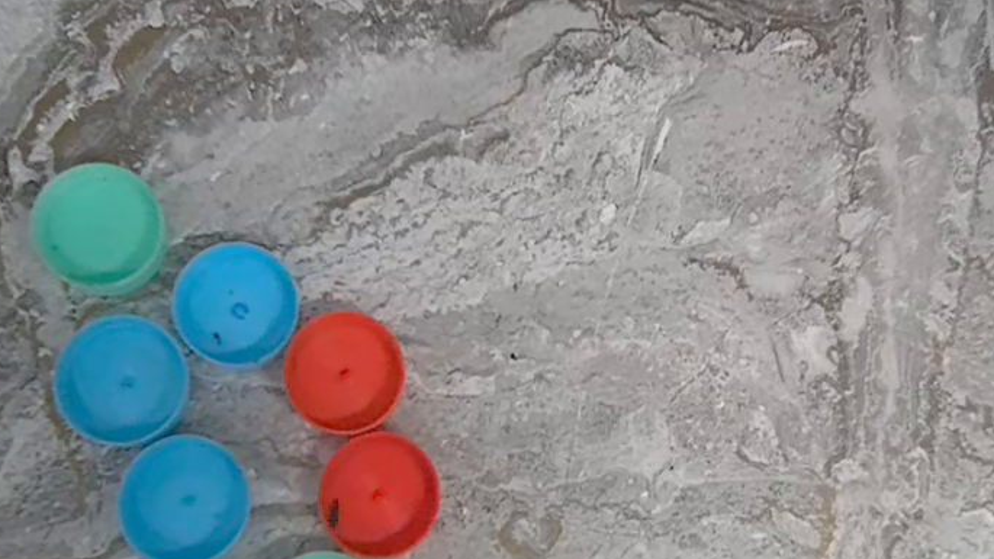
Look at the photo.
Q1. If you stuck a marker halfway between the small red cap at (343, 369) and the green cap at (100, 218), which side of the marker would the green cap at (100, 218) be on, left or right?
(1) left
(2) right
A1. 1

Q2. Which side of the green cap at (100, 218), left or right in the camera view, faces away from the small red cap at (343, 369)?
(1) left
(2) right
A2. 1

